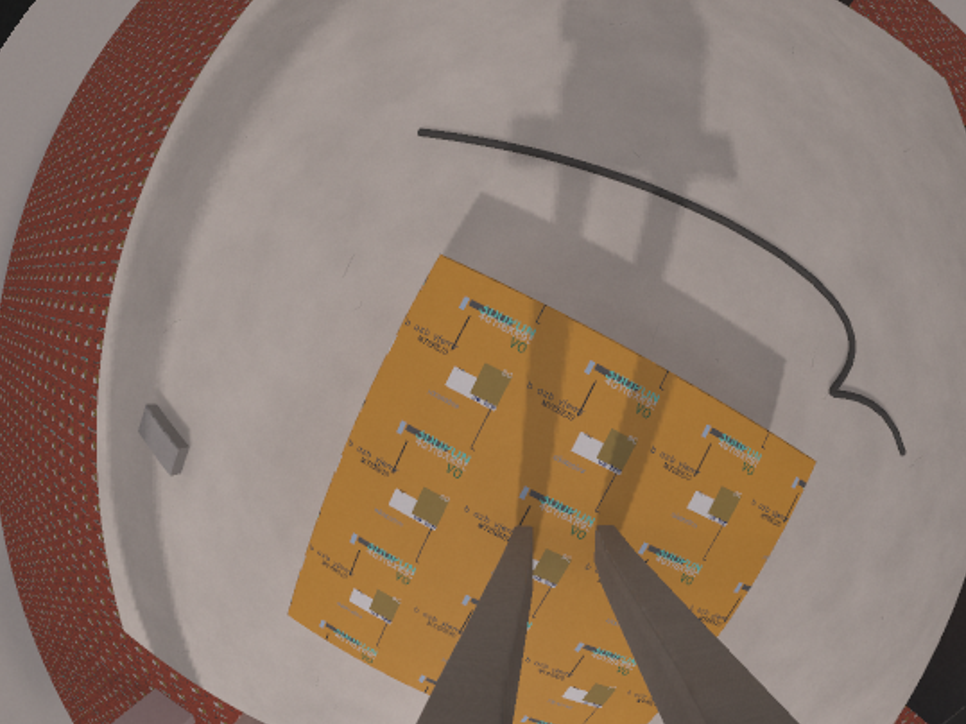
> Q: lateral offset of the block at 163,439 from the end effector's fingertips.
left 0.241m
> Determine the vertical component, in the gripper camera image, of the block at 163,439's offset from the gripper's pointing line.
up 0.026m
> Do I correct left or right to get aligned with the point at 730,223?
right
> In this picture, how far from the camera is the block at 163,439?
0.169m
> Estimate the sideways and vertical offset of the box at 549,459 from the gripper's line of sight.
left 0.005m and up 0.031m
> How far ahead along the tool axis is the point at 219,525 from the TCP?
0.047m
